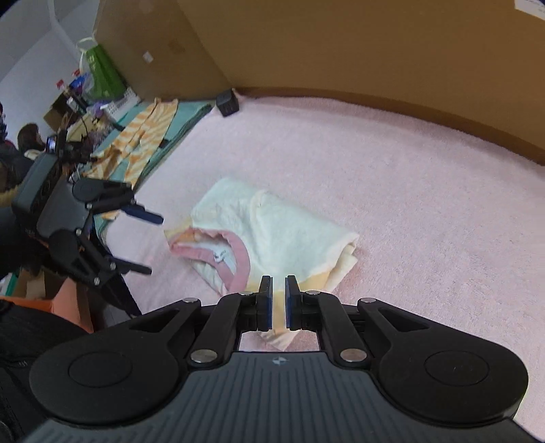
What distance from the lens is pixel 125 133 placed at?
874 mm

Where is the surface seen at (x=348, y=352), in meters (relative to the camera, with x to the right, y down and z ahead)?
(0.019, 0.033, 0.060)

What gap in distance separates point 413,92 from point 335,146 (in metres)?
0.15

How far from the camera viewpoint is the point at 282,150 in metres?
0.42

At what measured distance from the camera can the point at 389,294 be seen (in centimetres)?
24.5

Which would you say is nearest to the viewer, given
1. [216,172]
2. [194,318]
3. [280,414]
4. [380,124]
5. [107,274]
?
[280,414]

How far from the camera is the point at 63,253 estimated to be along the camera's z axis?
24.6 cm

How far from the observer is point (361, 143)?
1.160 feet

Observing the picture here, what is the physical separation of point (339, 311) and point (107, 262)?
0.32 meters

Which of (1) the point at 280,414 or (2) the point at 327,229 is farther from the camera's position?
(2) the point at 327,229

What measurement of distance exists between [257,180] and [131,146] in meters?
0.64

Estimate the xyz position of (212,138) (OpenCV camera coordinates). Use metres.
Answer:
(-0.146, -0.194, 0.527)

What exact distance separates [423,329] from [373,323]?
1.7 centimetres

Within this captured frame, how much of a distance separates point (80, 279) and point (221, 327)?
1.016 ft

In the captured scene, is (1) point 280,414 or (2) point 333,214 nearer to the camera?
(1) point 280,414

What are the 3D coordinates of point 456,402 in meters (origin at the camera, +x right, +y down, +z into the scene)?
(0.039, 0.039, 0.035)

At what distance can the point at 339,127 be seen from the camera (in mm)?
385

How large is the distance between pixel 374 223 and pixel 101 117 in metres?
1.68

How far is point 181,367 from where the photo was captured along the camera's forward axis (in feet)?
0.18

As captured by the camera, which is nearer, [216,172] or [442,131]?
[442,131]

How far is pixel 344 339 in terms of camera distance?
0.217ft

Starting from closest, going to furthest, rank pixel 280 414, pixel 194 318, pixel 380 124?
1. pixel 280 414
2. pixel 194 318
3. pixel 380 124

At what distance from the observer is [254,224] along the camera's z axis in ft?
1.08
